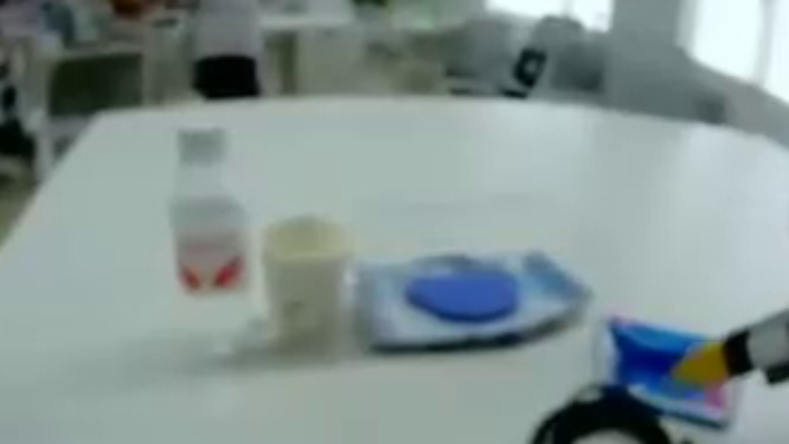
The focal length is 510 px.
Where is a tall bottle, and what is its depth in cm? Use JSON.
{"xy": [212, 243], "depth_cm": 32.8}
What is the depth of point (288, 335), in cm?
39.5
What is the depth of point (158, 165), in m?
0.728
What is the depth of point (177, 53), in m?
1.658
